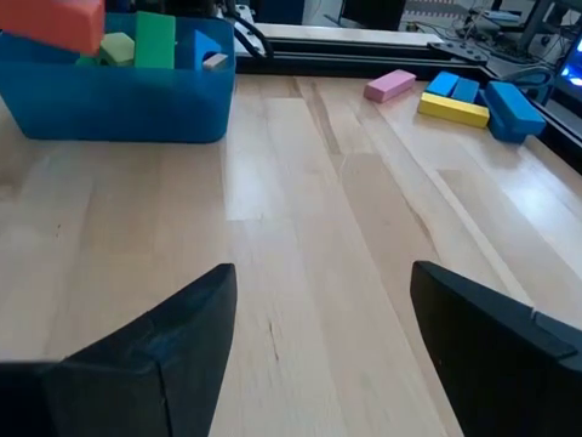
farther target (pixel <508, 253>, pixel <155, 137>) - pixel <155, 137>
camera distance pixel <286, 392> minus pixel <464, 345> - 10.8 centimetres
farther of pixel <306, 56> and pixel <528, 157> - pixel <306, 56>
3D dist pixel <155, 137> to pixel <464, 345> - 30.3 centimetres
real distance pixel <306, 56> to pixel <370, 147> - 16.6 centimetres
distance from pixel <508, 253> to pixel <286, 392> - 19.1 centimetres
